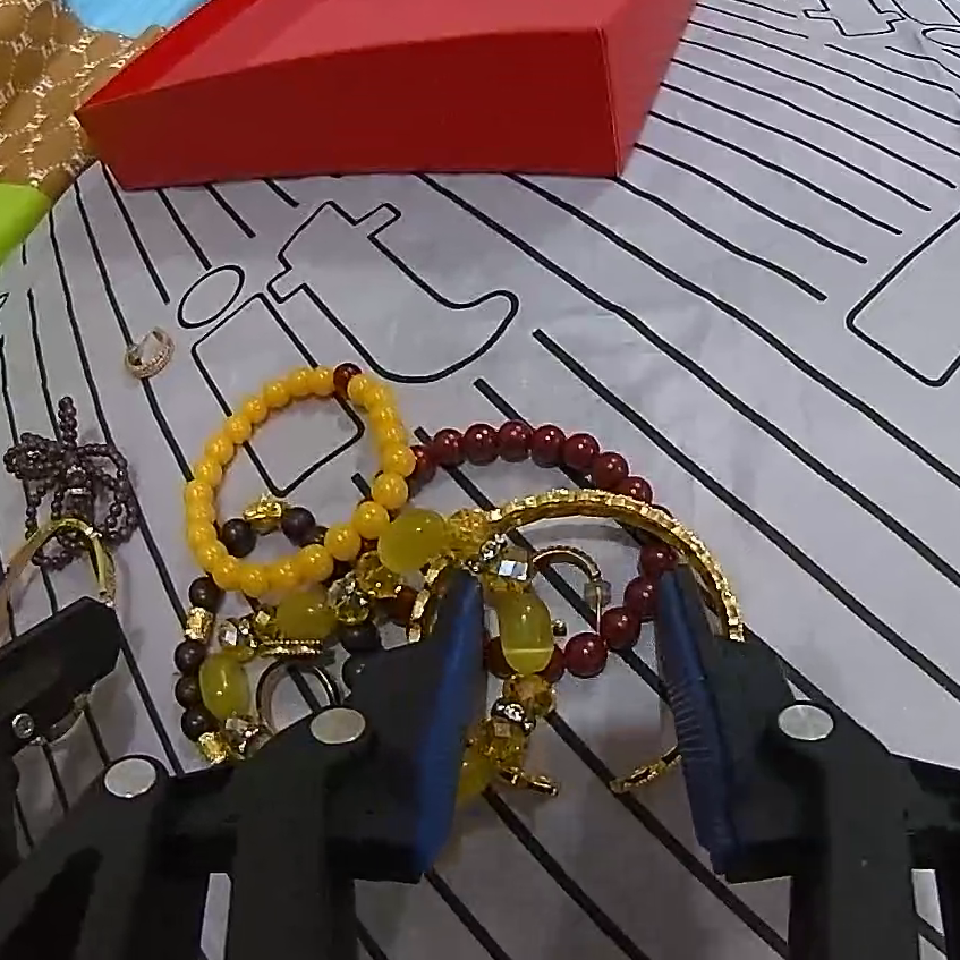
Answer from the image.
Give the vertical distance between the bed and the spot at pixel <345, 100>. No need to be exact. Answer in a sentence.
Its height is 3 cm.
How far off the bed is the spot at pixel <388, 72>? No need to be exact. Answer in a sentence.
Its height is 4 cm.
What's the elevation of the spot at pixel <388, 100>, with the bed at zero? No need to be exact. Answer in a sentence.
Its height is 3 cm.
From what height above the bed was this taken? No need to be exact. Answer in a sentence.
It's 13 cm up.
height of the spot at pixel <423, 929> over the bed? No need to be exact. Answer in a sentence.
Its height is 0 cm.
